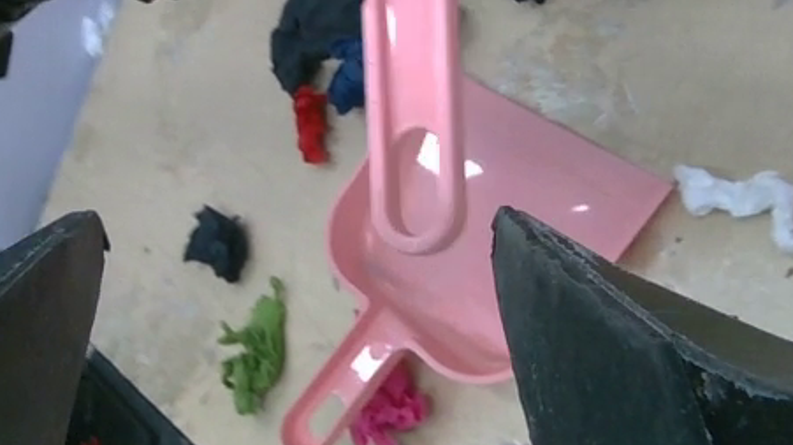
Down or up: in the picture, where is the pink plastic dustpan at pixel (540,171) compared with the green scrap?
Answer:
Up
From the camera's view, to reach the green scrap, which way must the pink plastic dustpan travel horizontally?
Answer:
Left
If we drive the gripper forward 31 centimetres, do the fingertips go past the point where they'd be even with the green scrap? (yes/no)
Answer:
Yes
